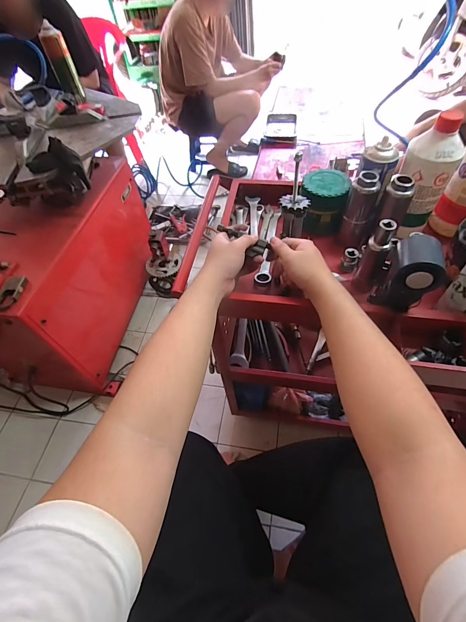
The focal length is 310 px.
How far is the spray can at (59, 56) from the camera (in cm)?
99.7
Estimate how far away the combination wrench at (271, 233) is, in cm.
65.7
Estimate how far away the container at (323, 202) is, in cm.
65.2
